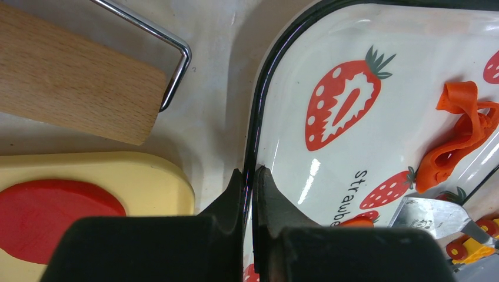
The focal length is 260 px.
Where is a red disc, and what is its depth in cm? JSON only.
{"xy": [44, 205], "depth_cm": 12.1}
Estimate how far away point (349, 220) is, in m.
0.242
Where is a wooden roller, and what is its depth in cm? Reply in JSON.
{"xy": [75, 86], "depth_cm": 7.5}
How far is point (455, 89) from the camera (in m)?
0.165
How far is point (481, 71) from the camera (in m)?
0.168
